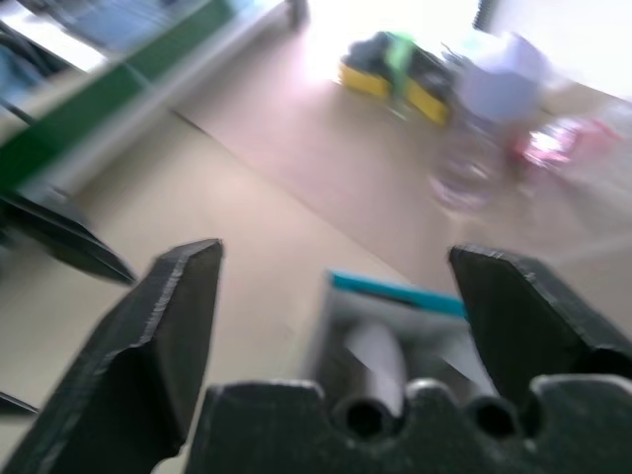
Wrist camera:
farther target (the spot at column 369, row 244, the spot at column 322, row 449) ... the spot at column 369, row 244
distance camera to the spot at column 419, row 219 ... 0.36 m
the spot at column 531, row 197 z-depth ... 0.36 m
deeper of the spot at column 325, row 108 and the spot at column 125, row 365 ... the spot at column 325, row 108
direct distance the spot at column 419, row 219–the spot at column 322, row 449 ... 0.33 m
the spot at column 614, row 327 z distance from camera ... 0.06 m
